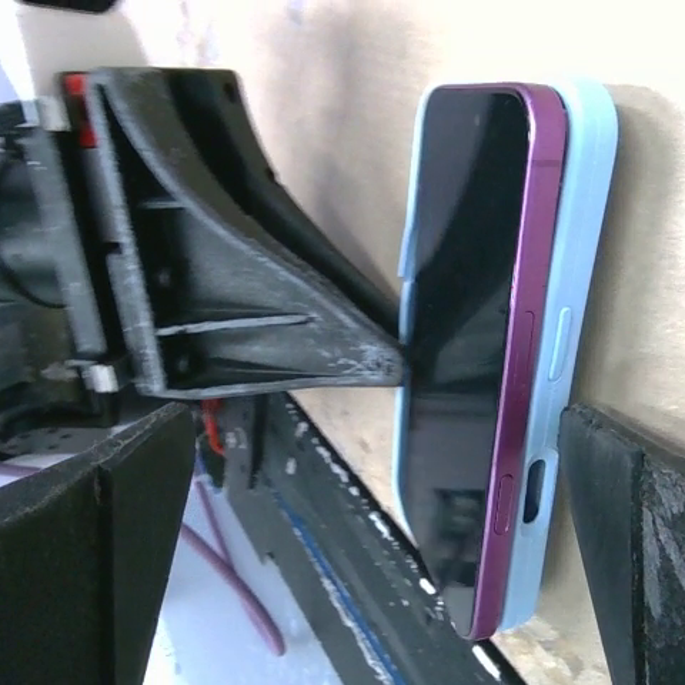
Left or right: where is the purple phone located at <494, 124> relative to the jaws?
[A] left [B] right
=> B
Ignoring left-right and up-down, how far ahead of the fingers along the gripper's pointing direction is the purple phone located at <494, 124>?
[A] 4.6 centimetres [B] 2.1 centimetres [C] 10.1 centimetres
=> A
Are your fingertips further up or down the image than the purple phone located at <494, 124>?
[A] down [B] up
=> A
